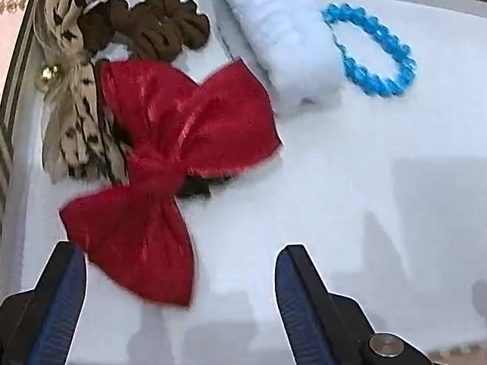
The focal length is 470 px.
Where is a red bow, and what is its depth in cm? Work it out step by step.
Location: (211, 130)
Edge pixels: (99, 267), (206, 79)
Size in the image = sqrt((206 - 99)^2 + (267 - 79)^2) = 216 px
Actual size ≈ 9.2 cm
Depth = focal length * actual size / size in the image = 470 * 9.2 / 216 = 20.0 cm
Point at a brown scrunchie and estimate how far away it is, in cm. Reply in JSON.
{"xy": [165, 24], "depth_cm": 24.0}
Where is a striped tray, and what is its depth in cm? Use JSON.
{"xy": [438, 205], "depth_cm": 22.1}
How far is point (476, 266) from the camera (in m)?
0.206
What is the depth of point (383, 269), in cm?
20.5
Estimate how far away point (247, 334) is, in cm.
19.1
